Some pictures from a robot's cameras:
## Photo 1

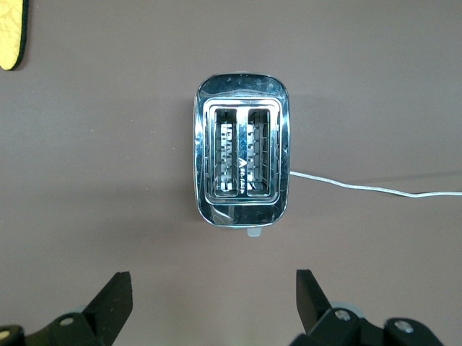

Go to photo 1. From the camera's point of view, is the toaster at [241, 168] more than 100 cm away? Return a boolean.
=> False
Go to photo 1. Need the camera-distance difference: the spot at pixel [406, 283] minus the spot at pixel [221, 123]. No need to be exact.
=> 20 cm.
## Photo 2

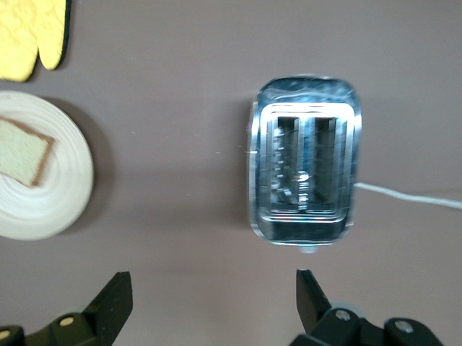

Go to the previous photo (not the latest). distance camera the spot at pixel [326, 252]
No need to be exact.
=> 65 cm.
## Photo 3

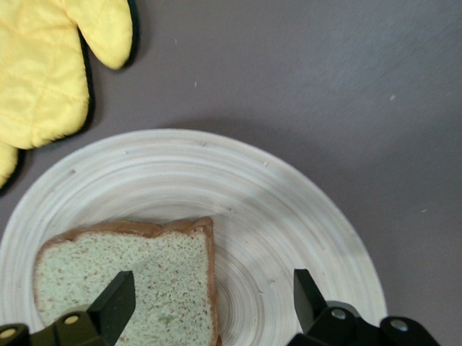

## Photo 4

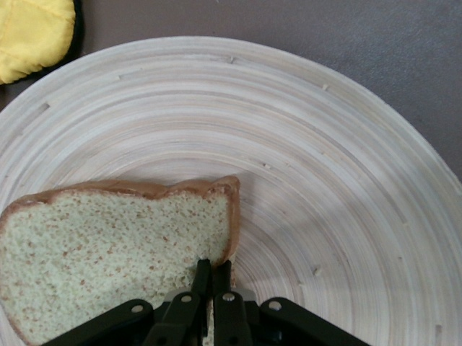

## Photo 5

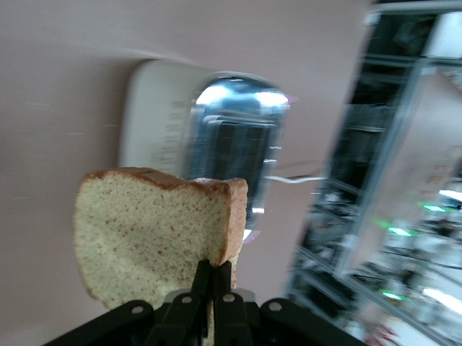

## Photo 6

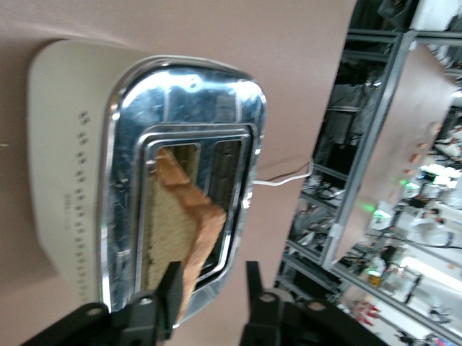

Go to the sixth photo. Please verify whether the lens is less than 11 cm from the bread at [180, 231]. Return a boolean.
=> False
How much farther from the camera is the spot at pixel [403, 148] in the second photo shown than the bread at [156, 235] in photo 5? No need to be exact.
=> 40 cm.
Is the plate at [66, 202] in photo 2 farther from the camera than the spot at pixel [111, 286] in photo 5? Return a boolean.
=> True
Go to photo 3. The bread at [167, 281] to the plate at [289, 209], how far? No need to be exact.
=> 10 cm.
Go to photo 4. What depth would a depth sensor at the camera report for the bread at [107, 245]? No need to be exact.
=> 15 cm.
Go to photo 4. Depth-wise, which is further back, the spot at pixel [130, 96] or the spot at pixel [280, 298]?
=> The spot at pixel [130, 96].
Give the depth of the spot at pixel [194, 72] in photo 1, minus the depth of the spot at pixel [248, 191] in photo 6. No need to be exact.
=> 32 cm.
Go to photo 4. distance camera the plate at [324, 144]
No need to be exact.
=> 13 cm.
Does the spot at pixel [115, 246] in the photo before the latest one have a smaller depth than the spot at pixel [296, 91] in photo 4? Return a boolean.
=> False
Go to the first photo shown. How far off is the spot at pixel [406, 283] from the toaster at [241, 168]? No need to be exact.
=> 53 cm.
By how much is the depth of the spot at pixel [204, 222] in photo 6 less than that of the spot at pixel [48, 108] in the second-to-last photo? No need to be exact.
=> 19 cm.
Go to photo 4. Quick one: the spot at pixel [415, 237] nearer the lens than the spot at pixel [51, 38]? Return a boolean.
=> True
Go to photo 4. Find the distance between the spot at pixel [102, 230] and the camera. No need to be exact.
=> 14 cm.
